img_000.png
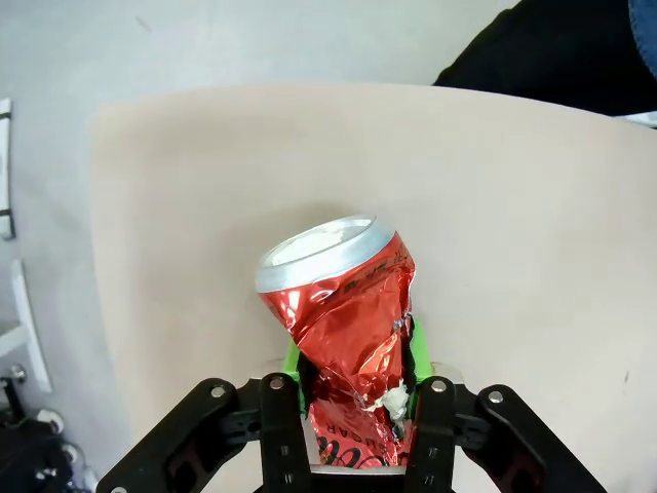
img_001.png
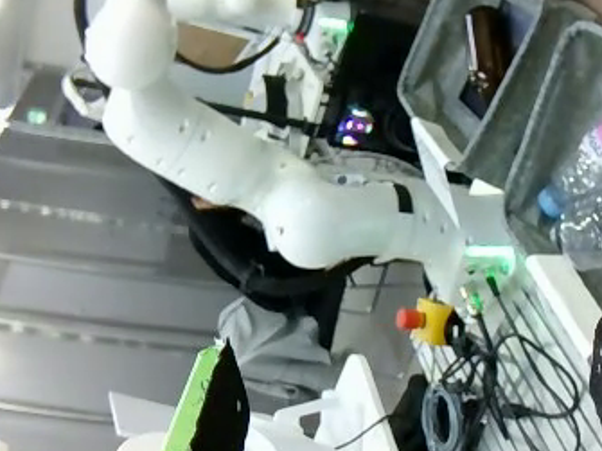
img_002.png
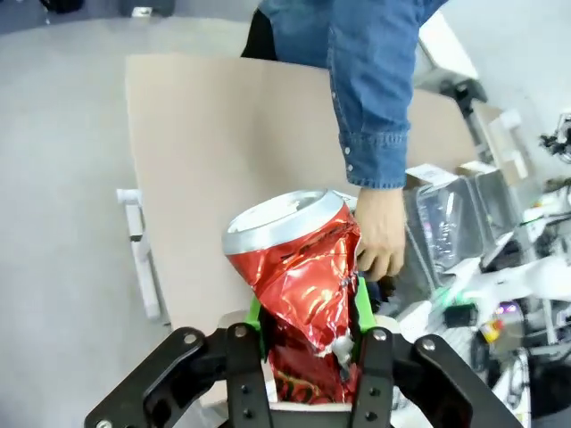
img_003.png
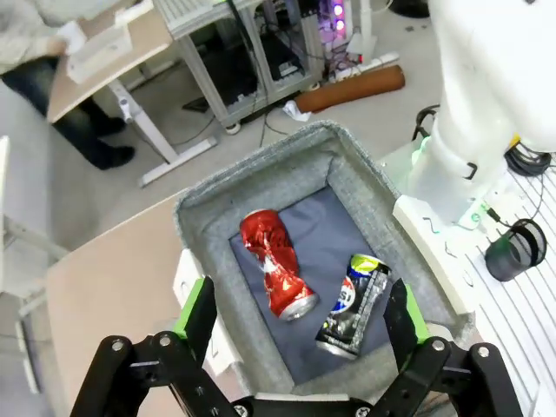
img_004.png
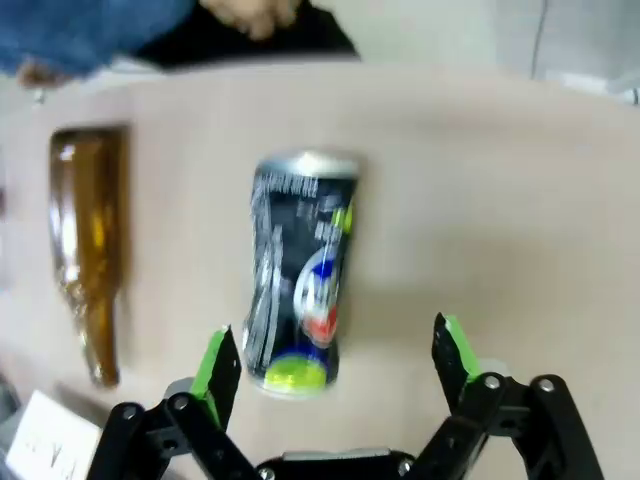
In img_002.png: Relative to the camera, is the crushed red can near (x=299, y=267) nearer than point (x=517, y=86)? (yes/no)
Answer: Yes
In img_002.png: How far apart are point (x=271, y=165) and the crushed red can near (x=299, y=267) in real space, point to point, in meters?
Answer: About 0.489 m
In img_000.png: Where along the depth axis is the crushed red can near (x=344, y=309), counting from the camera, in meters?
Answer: About 0.112 m
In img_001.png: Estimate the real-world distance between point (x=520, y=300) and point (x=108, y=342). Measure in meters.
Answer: About 3.087 m
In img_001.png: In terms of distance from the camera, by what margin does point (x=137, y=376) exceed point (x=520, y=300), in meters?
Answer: About 2.589 m
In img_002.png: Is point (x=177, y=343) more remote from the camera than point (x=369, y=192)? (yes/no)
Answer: No
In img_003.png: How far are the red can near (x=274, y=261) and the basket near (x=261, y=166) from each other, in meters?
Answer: About 0.113 m
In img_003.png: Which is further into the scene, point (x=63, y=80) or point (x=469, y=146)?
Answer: Point (x=63, y=80)
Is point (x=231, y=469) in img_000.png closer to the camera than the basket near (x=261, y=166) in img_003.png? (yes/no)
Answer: Yes
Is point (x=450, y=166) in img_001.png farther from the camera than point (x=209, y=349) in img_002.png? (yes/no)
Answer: Yes
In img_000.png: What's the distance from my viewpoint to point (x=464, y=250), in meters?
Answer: About 0.165 m
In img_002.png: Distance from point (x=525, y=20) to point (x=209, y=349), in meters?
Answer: About 3.481 m
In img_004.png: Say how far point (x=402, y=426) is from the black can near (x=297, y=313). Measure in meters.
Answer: About 0.112 m
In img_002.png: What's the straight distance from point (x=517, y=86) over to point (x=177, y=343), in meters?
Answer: About 3.480 m
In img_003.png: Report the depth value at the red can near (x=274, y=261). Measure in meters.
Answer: About 0.352 m
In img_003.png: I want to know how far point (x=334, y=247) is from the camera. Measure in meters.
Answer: About 0.391 m
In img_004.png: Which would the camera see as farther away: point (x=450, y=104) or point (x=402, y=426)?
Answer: Point (x=402, y=426)
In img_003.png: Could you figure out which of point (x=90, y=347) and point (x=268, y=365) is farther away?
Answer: Point (x=90, y=347)
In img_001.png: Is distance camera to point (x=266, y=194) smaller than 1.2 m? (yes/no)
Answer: Yes
